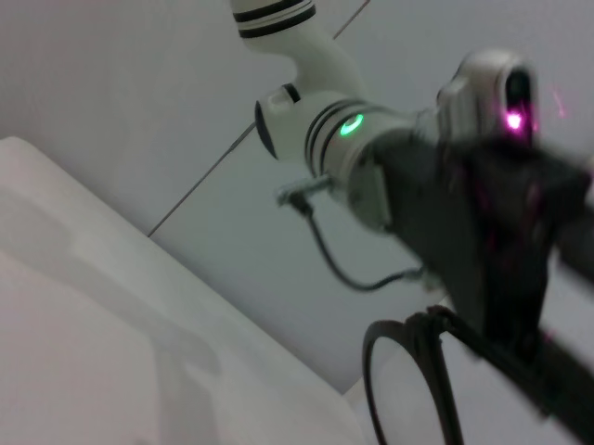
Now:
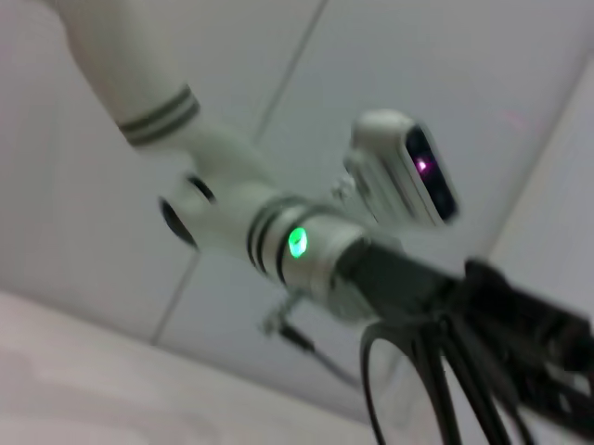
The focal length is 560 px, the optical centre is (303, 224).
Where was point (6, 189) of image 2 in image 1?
[50, 30]
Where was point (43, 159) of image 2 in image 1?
[93, 13]
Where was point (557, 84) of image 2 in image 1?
out of view
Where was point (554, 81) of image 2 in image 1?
out of view
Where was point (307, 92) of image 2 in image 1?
[366, 30]
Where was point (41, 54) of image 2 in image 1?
out of view
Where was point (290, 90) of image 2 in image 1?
[350, 22]
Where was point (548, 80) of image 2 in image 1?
out of view
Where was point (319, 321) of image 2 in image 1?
[305, 253]
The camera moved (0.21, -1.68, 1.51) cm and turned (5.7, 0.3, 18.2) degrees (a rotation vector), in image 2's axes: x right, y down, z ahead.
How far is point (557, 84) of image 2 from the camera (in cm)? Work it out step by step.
In image 1: out of view, so can't triangulate
Depth ~ 81.6 cm
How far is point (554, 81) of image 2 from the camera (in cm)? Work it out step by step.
In image 1: out of view, so can't triangulate
Depth ~ 81.4 cm
